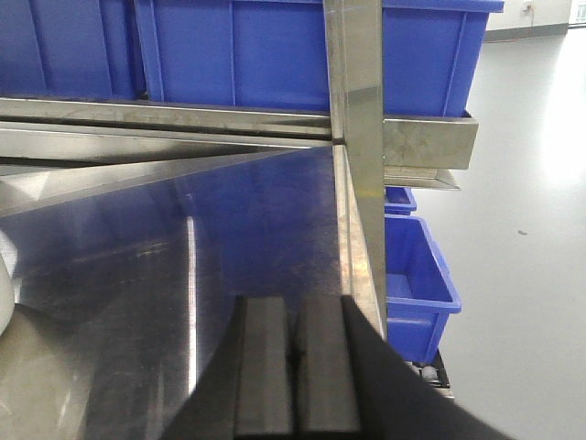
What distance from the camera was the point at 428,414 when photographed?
0.227ft

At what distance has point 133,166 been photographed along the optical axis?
0.551 m

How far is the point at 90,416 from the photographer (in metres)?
0.244

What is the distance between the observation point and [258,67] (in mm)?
609

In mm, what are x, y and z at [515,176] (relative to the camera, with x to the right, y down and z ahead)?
(1084, -134, 2220)

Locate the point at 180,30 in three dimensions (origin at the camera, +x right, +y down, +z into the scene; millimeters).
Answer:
(-147, -227, 597)

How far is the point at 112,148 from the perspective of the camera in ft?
1.985

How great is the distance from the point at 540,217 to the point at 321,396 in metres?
2.068

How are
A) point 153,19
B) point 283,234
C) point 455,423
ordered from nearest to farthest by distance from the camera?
point 455,423 → point 283,234 → point 153,19

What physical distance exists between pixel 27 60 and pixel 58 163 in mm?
187

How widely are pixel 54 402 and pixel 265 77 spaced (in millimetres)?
467

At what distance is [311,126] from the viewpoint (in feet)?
1.948

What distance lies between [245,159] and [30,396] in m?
0.338

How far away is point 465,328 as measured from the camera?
1.394 metres

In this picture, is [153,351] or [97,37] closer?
[153,351]

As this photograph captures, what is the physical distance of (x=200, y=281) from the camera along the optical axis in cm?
33.2

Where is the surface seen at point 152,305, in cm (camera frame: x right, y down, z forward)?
(-9.7, 7.0, 31.4)

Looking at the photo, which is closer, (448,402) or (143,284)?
(448,402)

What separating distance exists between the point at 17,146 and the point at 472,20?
60.8 centimetres

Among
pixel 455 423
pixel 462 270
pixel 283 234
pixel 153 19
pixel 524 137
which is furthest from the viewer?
pixel 524 137

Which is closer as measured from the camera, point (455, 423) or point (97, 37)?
point (455, 423)

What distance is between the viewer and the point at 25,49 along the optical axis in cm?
67.3

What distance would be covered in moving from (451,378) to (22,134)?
1.134m
